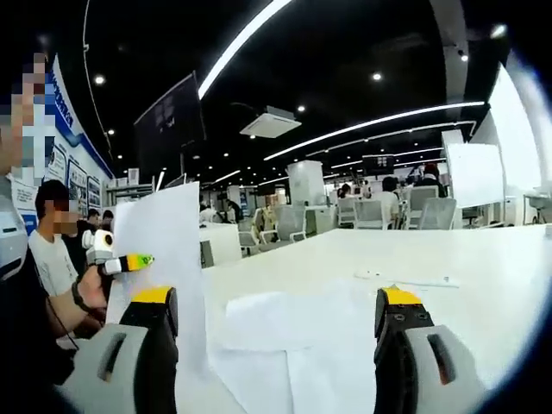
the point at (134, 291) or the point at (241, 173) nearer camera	point at (134, 291)
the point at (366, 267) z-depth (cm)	47.8
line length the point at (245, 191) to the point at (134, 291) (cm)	529.5
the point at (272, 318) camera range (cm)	30.8
